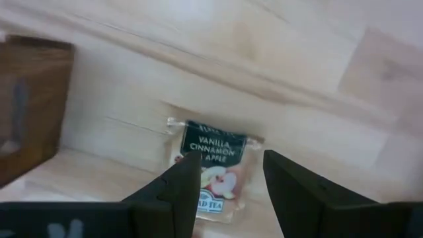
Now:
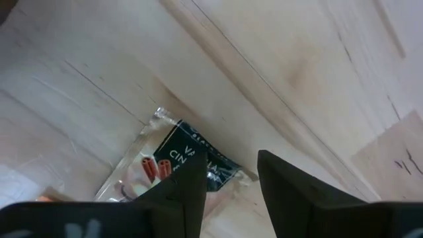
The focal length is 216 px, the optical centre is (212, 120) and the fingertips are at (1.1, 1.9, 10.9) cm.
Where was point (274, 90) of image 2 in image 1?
[242, 69]
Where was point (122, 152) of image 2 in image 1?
[159, 160]
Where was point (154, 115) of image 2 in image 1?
[167, 125]
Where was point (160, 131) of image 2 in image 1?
[176, 134]
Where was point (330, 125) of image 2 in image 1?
[301, 73]
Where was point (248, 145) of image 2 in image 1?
[244, 117]
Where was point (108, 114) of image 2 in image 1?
[139, 136]
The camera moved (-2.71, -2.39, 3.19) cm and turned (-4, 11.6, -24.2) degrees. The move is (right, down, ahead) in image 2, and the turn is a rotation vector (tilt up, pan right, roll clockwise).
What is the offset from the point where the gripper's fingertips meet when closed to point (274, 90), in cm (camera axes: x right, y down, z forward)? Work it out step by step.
Match in image 1: (242, 69)
Lens distortion: small
Without the rotation = (242, 69) rotated by (4, -11.6, 24.2) degrees = (221, 62)
Shift in x = 221 − 274 = -53 px
Pixels from centre = 221 − 212 = 9 px
Depth = (focal length × move right − pixels from centre × move ahead) ÷ shift = (216 × (-2.71) − 9 × 3.19) ÷ (-53) = (-585.36 − 28.71) ÷ (-53) = -614.07 ÷ (-53) = 11.6 cm
Right of the camera = (x − centre x) × depth ÷ focal length = (274 − 212) × 11.6 ÷ 216 = 3.3 cm
Down from the camera = (y − centre y) × depth ÷ focal length = (90 − 120) × 11.6 ÷ 216 = -1.6 cm
From the fingertips = (right, down, depth) − fingertips = (3.3, -1.6, 11.6) − (1.1, 1.9, 10.9) = (2.2, -3.5, 0.7) cm
Between the fingers? no
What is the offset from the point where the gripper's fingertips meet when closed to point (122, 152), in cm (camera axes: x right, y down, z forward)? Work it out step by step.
Match in image 1: (159, 160)
Lens distortion: small
Without the rotation = (159, 160) rotated by (4, -11.6, 24.2) degrees = (102, 111)
Shift in y = 111 − 152 = -41 px
Pixels from centre = 111 − 120 = -9 px
Depth = (focal length × move down − pixels from centre × move ahead) ÷ shift = (216 × (-2.39) − (-9) × 3.19) ÷ (-41) = (-516.24 − (-28.71)) ÷ (-41) = -487.53 ÷ (-41) = 11.9 cm
Right of the camera = (x − centre x) × depth ÷ focal length = (122 − 212) × 11.9 ÷ 216 = -5.0 cm
Down from the camera = (y − centre y) × depth ÷ focal length = (152 − 120) × 11.9 ÷ 216 = 1.8 cm
From the fingertips = (right, down, depth) − fingertips = (-5.0, 1.8, 11.9) − (1.1, 1.9, 10.9) = (-6.1, -0.1, 1.0) cm
Between the fingers? no
